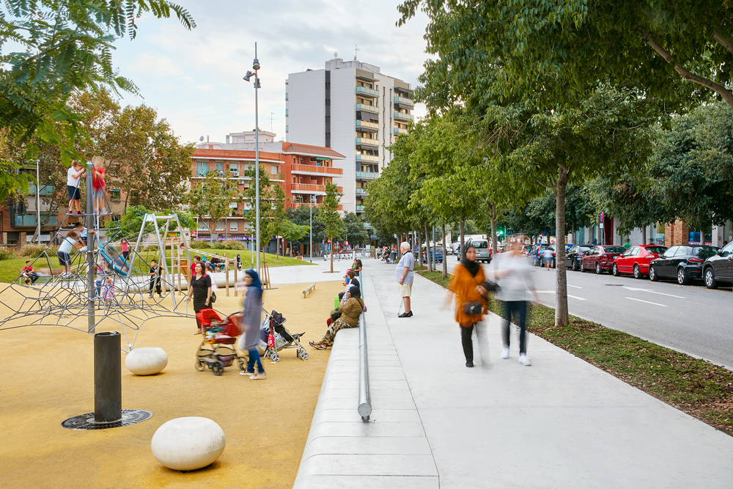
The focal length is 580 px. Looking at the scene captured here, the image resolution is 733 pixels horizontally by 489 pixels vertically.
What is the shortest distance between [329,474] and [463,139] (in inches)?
423

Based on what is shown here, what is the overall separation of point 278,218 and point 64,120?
46696mm

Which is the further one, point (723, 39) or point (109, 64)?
point (723, 39)

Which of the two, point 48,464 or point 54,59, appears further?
point 48,464

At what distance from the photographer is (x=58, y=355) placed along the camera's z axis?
462 inches

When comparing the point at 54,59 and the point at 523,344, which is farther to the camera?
the point at 523,344

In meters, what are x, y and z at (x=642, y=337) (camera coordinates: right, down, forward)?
(5.39, 1.82, 11.26)

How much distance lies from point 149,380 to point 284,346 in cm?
272

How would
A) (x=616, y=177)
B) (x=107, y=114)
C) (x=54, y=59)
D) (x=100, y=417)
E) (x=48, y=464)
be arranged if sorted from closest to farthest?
(x=54, y=59) < (x=48, y=464) < (x=100, y=417) < (x=616, y=177) < (x=107, y=114)

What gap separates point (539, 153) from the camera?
11.0 m

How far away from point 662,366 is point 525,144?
503cm

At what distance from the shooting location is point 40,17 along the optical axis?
179 inches

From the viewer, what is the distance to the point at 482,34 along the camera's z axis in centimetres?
755

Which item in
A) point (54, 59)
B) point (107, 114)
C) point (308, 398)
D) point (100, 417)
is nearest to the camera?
point (54, 59)

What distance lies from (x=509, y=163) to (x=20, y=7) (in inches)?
352

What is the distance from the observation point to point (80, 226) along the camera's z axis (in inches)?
478

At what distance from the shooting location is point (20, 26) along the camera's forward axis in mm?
4516

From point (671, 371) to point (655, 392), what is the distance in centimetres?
126

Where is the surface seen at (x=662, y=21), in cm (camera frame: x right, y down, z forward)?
(293, -220, 569)

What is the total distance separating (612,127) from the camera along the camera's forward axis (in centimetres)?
1080

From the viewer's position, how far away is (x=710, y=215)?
25703 mm

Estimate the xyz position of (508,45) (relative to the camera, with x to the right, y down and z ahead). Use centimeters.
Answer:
(177, -248, 719)

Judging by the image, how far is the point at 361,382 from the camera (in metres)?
6.09
